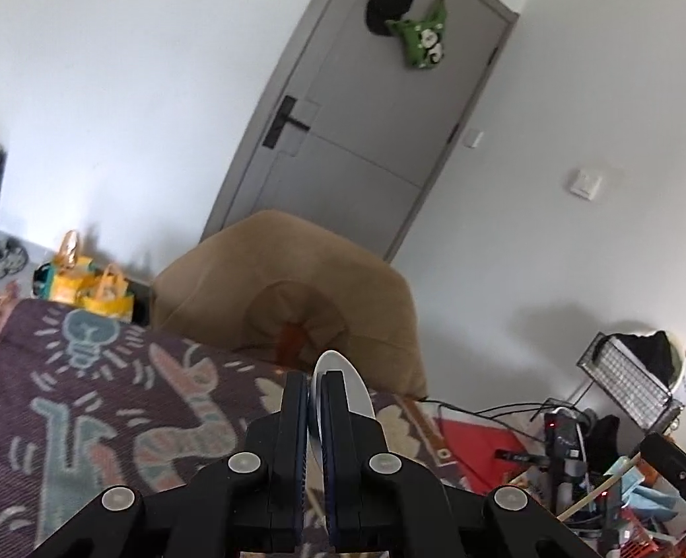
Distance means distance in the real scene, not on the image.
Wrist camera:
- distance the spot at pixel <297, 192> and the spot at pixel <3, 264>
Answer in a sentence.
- The distance of the spot at pixel <297, 192> from the spot at pixel <3, 264> is about 1.35 metres.
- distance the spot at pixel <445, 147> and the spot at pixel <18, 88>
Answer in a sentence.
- The distance of the spot at pixel <445, 147> from the spot at pixel <18, 88> is about 1.95 metres.
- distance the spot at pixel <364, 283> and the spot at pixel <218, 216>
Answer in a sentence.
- The distance of the spot at pixel <364, 283> from the spot at pixel <218, 216> is about 1.08 metres.
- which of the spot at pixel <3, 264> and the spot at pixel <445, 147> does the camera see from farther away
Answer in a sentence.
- Checking the spot at pixel <3, 264> against the spot at pixel <445, 147>, the farther from the camera turns out to be the spot at pixel <445, 147>.
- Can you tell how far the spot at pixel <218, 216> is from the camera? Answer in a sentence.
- The depth at the spot at pixel <218, 216> is 1.69 metres.
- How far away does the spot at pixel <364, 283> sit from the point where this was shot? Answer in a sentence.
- In camera coordinates, the spot at pixel <364, 283> has a depth of 0.82 metres.
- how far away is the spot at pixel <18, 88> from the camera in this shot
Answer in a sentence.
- Seen from the camera, the spot at pixel <18, 88> lies at a depth of 1.15 metres.
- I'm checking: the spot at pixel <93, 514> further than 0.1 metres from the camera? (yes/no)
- No
